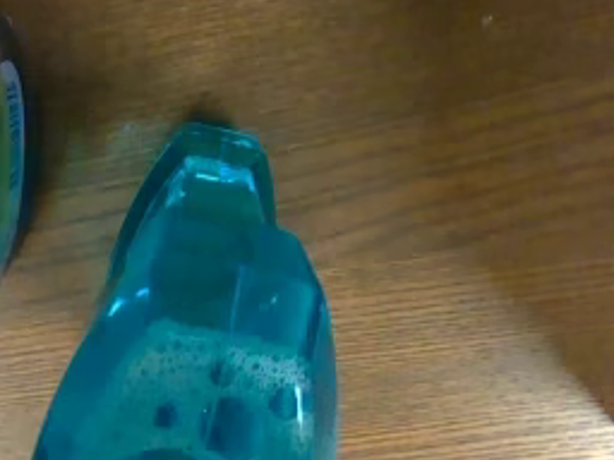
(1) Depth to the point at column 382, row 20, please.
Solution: About 8.3 inches
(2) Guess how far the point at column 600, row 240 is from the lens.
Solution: About 9.1 inches
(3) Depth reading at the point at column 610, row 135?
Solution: About 8.8 inches
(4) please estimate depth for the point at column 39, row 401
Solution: About 9.0 inches
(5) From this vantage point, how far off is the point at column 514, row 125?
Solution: About 8.7 inches
